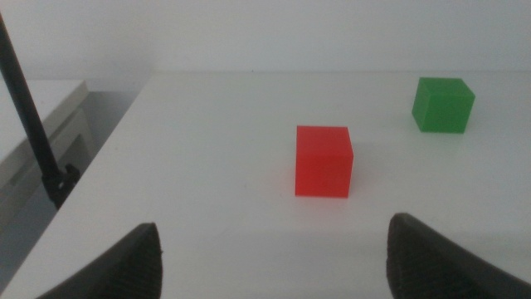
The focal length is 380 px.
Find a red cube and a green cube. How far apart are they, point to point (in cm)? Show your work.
Red cube: pixel (323, 162), depth: about 34.5 cm
Green cube: pixel (444, 105), depth: about 45.0 cm
Gap in the image plane: about 17.2 cm
Depth gap = 45.0 - 34.5 = 10.5 cm
Distance = sqrt(gap in the image plane^2 + depth gap^2) = sqrt(17.2^2 + 10.5^2) = 20.2 cm
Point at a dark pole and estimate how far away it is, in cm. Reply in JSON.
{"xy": [29, 117], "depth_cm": 44.4}
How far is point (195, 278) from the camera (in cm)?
29.2
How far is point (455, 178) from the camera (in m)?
0.39
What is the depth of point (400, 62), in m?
0.62
